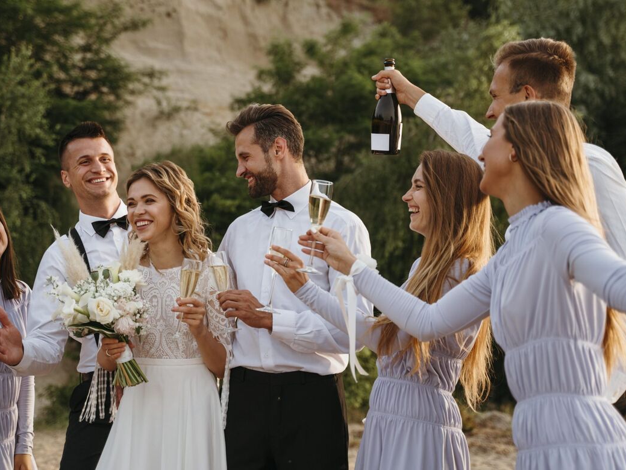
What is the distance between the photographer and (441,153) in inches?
158

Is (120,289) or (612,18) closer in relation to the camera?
(120,289)

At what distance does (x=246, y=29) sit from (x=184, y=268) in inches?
911

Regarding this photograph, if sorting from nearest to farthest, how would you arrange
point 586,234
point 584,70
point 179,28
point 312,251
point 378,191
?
1. point 586,234
2. point 312,251
3. point 378,191
4. point 584,70
5. point 179,28

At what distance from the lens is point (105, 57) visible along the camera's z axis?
1947cm

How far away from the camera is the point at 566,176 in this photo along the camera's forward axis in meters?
2.87

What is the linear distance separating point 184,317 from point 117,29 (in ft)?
59.5

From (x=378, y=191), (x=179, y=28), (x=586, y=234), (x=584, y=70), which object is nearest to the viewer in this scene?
(x=586, y=234)

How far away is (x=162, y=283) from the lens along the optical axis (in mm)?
4398

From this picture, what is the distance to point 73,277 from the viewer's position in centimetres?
409

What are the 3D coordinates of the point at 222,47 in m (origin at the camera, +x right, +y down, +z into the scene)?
(-2.88, -5.91, 25.34)

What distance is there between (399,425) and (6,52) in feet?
51.8

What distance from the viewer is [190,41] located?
24.5 metres

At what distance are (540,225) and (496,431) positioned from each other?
11.1 meters

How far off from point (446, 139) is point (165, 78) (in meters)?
19.4

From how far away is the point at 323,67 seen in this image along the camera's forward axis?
20019 millimetres

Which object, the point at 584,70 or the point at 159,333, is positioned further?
the point at 584,70

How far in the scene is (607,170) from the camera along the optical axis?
359 cm

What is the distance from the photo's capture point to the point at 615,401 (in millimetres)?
3637

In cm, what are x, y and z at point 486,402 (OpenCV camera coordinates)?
(324, 313, 1513)

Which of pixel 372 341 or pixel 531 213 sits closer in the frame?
pixel 531 213

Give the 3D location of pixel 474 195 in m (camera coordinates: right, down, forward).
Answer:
(0.80, -0.19, 4.01)

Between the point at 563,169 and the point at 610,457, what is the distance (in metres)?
0.99
